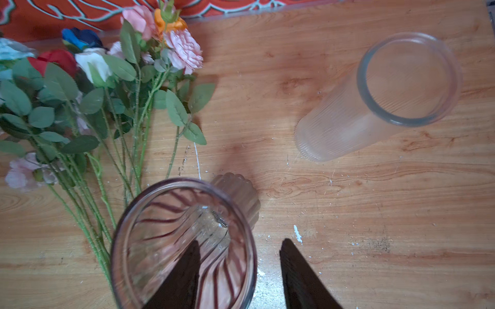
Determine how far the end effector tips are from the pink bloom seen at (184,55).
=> approx. 11.3 in
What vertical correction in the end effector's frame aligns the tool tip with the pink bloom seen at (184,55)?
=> up: 3.5 in
